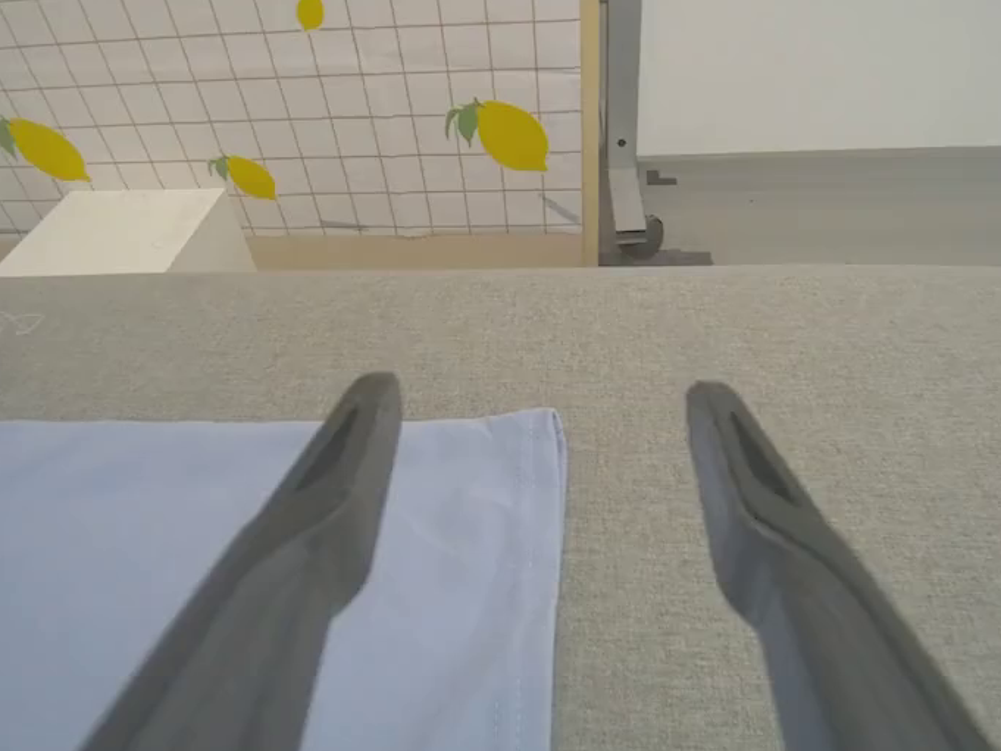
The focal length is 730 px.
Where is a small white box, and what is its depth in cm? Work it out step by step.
Location: (166, 230)
Endpoints: (29, 234), (242, 229)
Apparent size = sqrt((242 - 29)^2 + (234 - 229)^2) = 213 px
Actual size: about 25.2 cm
Distance = focal length * actual size / apparent size = 730 * 25.2 / 213 = 86.4 cm
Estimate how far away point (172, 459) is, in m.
0.30
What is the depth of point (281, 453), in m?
0.30
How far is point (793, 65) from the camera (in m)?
0.94
